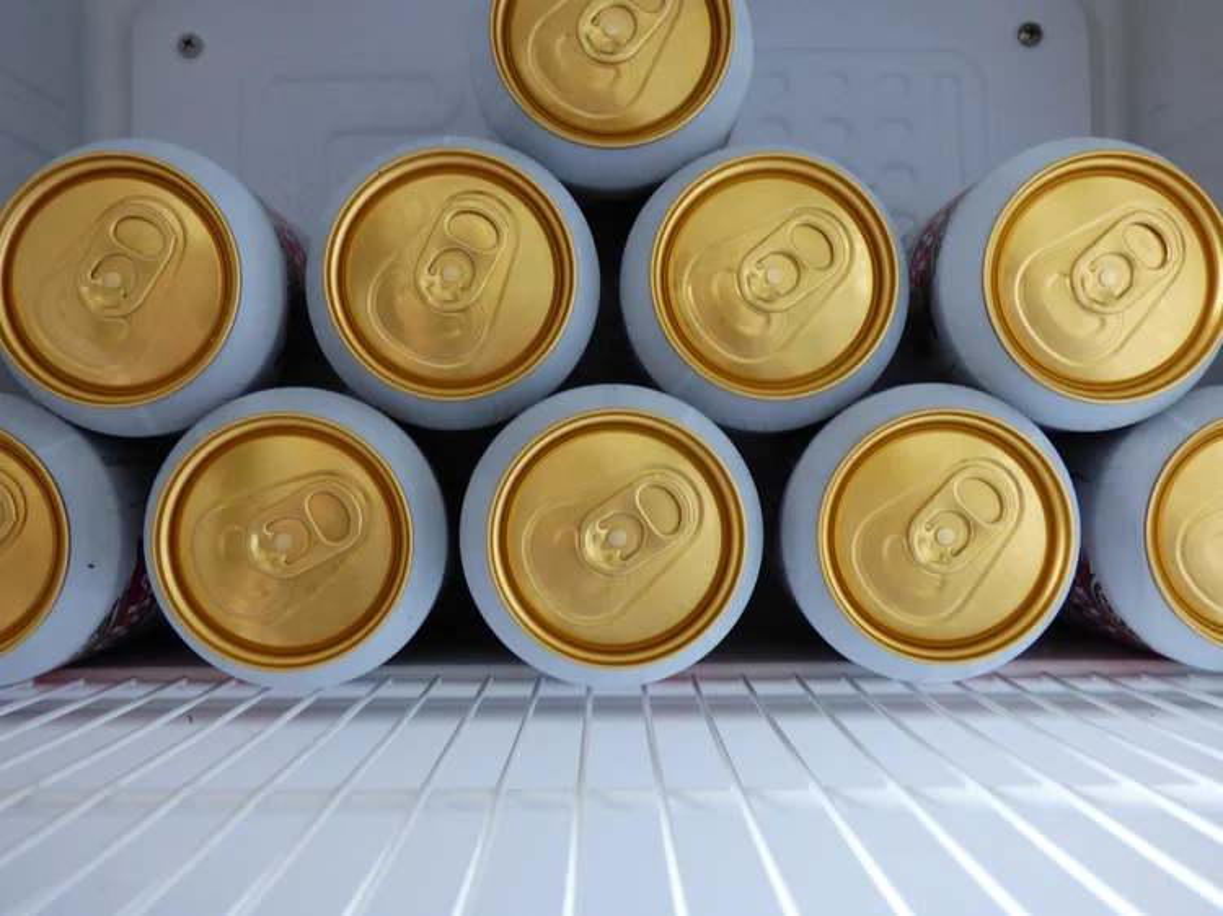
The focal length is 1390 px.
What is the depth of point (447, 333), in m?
0.298
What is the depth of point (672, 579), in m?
0.292
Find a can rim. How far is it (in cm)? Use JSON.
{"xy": [201, 612], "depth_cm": 29.6}
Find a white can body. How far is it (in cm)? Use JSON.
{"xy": [419, 519], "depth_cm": 29.8}
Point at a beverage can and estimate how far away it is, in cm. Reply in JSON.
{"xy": [295, 538], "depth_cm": 29.4}
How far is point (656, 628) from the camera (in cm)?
29.3
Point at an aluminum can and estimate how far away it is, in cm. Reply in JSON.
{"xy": [610, 535], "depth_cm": 28.8}
